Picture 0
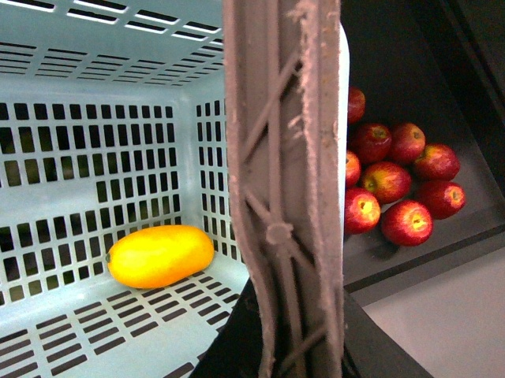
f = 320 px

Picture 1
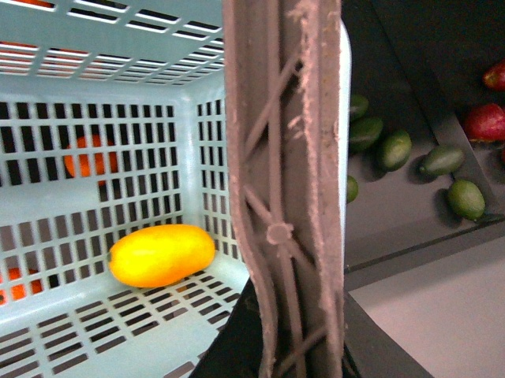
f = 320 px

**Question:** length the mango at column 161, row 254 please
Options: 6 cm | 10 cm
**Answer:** 10 cm

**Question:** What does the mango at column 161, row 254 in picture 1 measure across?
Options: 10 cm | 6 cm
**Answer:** 6 cm

